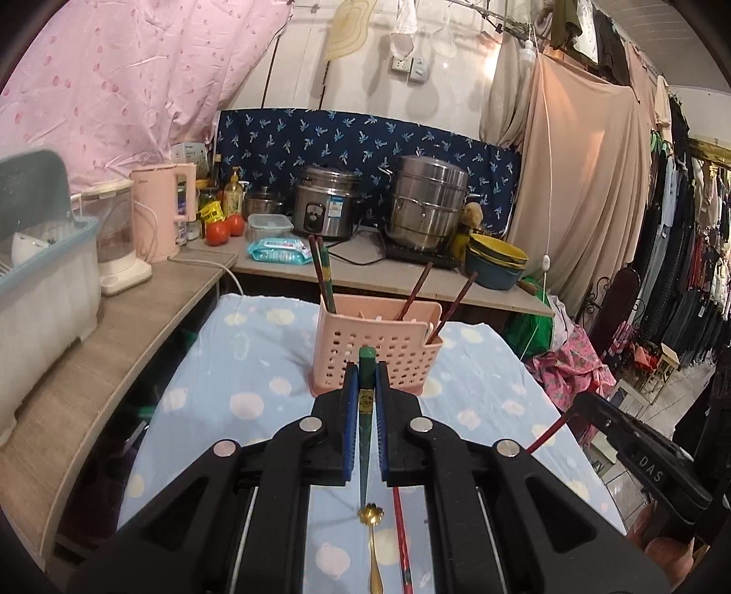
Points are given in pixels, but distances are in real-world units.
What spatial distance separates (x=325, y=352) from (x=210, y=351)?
0.713ft

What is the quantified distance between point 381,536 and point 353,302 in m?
0.31

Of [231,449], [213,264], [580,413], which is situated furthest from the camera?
[213,264]

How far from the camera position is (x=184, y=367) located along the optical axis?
368mm

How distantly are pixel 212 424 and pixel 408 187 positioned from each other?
0.85m

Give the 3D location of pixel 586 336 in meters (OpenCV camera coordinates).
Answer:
(1.006, 0.184, 0.986)

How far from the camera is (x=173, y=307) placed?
433 millimetres

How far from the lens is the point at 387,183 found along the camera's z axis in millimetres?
1210

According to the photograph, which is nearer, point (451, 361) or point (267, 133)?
point (451, 361)

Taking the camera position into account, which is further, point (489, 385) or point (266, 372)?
point (489, 385)

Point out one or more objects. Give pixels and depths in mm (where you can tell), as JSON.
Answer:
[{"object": "green chopstick", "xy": [365, 438]}, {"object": "gold spoon", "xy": [372, 543]}, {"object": "rice cooker", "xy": [322, 205], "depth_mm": 940}, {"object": "dish box", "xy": [41, 283]}, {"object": "spotted blue tablecloth", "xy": [246, 365], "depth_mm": 412}, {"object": "wooden counter", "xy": [91, 347]}]

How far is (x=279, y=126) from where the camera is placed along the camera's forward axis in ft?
3.43

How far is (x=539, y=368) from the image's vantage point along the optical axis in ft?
3.24

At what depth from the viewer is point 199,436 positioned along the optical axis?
0.912ft

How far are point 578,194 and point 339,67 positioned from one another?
1320 mm

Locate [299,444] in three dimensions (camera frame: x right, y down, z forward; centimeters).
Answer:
(-1.8, 4.1, 6.9)

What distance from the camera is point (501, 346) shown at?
2.092ft

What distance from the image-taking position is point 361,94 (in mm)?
1088
